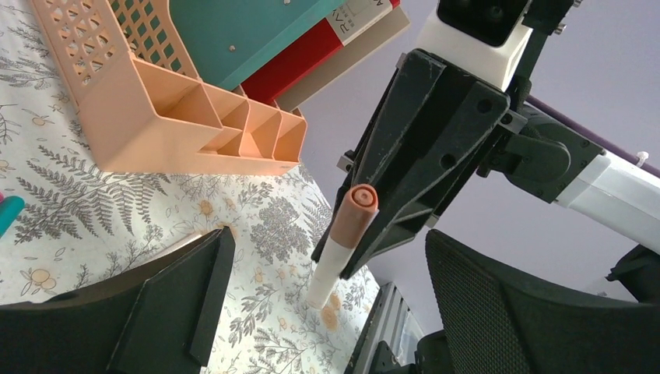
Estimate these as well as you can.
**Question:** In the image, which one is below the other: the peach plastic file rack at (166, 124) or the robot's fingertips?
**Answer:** In the image, the robot's fingertips are below the peach plastic file rack at (166, 124).

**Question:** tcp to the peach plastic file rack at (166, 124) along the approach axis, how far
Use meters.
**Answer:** Around 0.150 m forward.

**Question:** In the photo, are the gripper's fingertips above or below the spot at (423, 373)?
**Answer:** The gripper's fingertips appear above the spot at (423, 373) in the photo.

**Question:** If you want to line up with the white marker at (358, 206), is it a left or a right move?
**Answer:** It's right for the white marker at (358, 206).

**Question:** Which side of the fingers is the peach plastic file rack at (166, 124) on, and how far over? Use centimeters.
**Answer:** I'd say 14.3 cm left.

